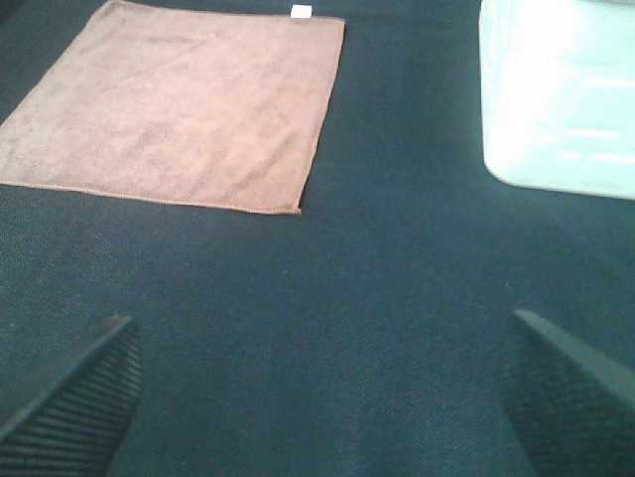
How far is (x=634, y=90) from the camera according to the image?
1.145 feet

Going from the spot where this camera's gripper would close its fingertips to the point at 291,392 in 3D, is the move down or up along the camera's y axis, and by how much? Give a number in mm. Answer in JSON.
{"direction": "down", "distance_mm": 86}

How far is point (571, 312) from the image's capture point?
0.375 meters

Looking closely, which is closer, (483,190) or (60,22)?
(483,190)

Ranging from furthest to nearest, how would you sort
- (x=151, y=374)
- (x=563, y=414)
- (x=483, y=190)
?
1. (x=483, y=190)
2. (x=151, y=374)
3. (x=563, y=414)

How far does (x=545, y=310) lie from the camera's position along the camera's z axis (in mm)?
376

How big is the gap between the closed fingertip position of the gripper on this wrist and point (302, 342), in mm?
250

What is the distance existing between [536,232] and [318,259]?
18.5cm

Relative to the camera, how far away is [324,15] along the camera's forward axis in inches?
25.10

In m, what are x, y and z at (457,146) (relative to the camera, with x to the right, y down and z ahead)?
(0.137, -0.073, 0.487)

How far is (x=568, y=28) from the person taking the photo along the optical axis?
324 mm

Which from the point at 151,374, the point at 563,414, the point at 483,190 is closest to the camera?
the point at 563,414

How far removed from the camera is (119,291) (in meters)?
0.393

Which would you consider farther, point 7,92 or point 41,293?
point 7,92

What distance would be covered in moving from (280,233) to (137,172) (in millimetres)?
156

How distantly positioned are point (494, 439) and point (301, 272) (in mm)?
179

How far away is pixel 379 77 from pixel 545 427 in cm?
50.0

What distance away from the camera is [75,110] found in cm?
52.8

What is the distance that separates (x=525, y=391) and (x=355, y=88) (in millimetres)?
473

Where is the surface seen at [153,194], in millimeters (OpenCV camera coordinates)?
(-150, -25, 454)

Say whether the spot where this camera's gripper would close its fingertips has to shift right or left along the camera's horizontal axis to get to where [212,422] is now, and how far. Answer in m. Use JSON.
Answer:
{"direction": "left", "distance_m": 0.070}

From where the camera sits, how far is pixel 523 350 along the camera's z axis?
10.8cm

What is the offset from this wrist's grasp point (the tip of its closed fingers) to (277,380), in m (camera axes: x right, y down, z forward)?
(-0.028, 0.079, 0.226)

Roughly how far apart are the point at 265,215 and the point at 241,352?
0.127 metres

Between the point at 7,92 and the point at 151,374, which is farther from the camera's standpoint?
the point at 7,92

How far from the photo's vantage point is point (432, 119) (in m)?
0.512

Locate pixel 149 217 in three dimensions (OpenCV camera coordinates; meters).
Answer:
(-0.148, -0.004, 0.438)
